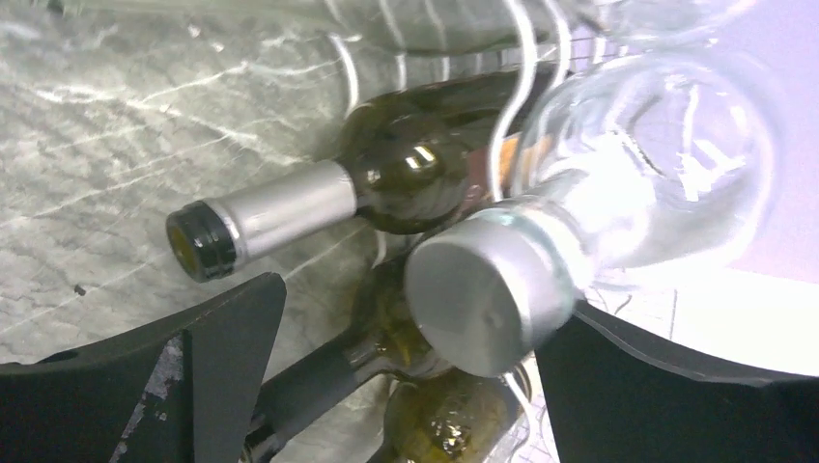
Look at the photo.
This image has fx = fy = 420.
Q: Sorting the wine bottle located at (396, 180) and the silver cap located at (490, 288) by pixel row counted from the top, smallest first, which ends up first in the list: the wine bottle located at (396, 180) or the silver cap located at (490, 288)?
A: The wine bottle
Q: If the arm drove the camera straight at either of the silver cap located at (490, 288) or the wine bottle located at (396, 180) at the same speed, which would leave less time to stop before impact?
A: The silver cap
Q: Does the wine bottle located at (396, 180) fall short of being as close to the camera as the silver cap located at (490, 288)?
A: Yes
